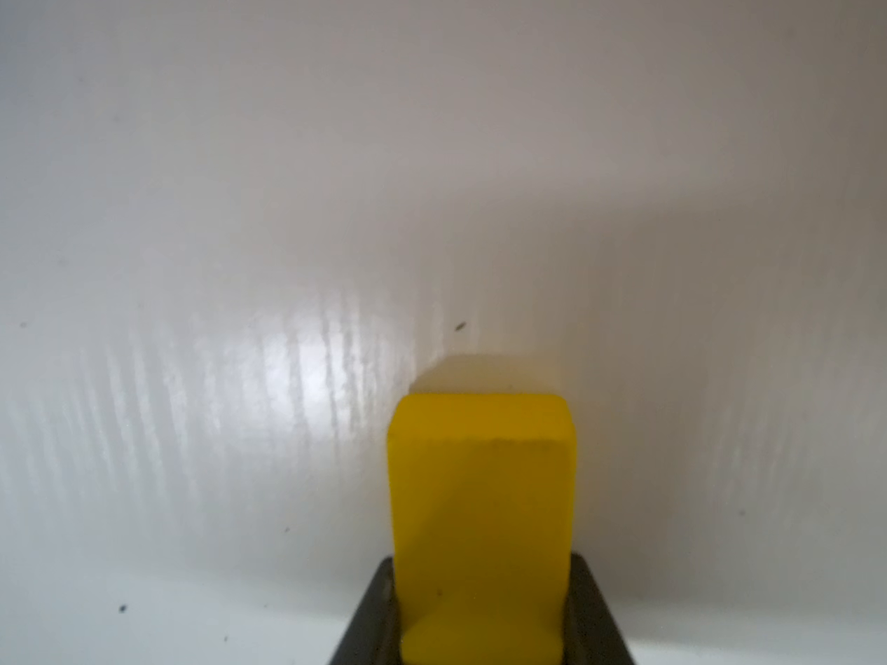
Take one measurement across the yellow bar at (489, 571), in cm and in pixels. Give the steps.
Actual size ≈ 2.9 cm
Edge pixels: (395, 571), (568, 571)
Size in pixels = 568 - 395 = 173 px
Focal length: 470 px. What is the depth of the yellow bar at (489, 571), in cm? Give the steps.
Depth = focal length × actual size / size in pixels = 470 × 2.9 / 173 = 7.9 cm
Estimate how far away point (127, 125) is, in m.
0.076
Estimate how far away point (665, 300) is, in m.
0.086
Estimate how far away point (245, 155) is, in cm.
7.8
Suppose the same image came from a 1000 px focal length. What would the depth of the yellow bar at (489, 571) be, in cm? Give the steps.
Depth = focal length × actual size / size in pixels = 1000 × 2.9 / 173 = 16.8 cm
